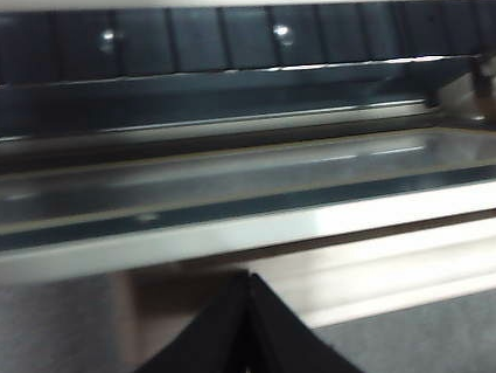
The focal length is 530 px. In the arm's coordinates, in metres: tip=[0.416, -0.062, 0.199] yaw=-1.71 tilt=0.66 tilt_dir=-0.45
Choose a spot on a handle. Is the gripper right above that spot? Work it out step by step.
Handle: at (169, 303)
Spot straight below the gripper: (170, 323)
Gap right in the image: about -0.014 m
Gap up in the image: about 0.004 m
Image right, in the arm's axes = (cos(yaw), sin(yaw)) = (cos(-1.71), sin(-1.71)) = (-0.139, -0.990)
Image up, in the arm's axes = (-sin(yaw), cos(yaw)) = (0.990, -0.139)
Move = gap right * image right + gap up * image up = -0.014 * (-0.139, -0.990) + 0.004 * (0.990, -0.139) = (0.006, 0.013) m
Goal = tip + move = (0.416, -0.062) + (0.006, 0.013) = (0.422, -0.049) m
Distance to move = sqrt(0.006^2 + 0.013^2) = 0.014 m
Lined up (within 0.02 m)? 0.014 < 0.02, so yes
